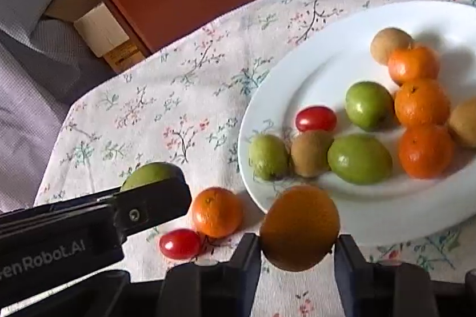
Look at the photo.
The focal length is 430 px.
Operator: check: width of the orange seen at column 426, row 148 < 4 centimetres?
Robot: Yes
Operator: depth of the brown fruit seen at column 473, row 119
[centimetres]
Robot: Roughly 20.8 centimetres.
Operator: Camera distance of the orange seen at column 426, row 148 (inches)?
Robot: 8.2 inches, roughly.
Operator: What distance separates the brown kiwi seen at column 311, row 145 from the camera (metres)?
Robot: The camera is 0.244 metres from the brown kiwi seen at column 311, row 145.
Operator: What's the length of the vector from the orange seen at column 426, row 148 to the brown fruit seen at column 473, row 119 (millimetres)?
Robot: Around 30 millimetres, point to point.
